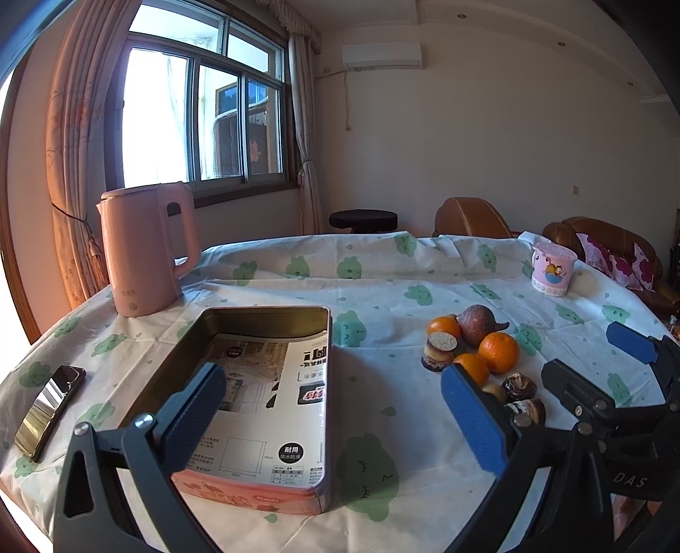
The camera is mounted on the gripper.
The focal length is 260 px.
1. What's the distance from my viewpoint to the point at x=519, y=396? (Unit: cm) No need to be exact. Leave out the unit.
17
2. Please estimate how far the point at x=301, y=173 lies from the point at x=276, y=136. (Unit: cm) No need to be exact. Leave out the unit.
45
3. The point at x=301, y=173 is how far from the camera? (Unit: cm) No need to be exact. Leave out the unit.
225
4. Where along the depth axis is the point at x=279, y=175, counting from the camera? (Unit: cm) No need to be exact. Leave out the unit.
215
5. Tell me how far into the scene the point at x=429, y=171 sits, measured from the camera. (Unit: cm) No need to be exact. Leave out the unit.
220
